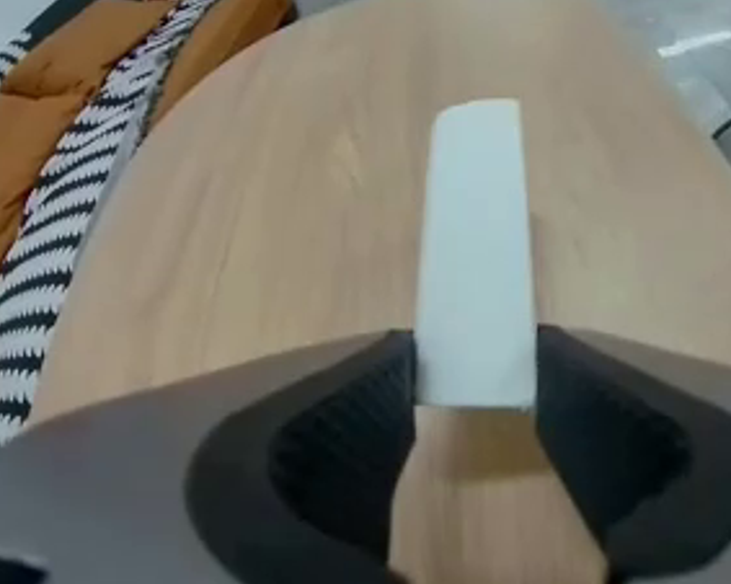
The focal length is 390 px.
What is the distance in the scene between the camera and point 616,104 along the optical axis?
167mm

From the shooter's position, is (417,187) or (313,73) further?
(313,73)

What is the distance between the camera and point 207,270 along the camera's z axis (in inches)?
10.41

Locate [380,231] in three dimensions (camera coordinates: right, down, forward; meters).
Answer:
(0.008, -0.032, 0.212)

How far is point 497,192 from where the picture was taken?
0.356 feet

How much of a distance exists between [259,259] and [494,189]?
171mm

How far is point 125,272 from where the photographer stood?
0.31 meters

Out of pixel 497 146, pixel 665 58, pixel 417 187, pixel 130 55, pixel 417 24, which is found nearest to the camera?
pixel 497 146

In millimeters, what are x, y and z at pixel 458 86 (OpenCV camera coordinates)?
(58, -134, 229)

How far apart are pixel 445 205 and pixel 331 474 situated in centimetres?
7.6

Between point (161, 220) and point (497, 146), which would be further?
point (161, 220)

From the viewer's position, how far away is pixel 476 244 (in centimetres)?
11.0

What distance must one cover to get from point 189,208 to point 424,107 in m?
0.20

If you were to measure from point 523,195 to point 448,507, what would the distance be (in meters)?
0.12

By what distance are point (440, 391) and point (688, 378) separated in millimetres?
62

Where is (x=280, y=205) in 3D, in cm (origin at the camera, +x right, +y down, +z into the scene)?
(-5.7, -5.4, 25.8)

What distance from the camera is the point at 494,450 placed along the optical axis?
0.15 metres

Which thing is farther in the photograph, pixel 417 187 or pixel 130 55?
pixel 130 55

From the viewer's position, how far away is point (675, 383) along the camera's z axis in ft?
0.21

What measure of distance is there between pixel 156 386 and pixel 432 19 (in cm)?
34.2

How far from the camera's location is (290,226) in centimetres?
24.6

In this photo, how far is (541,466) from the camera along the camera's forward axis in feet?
0.46

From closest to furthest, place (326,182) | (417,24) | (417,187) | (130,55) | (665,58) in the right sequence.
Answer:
(417,187) → (326,182) → (417,24) → (665,58) → (130,55)
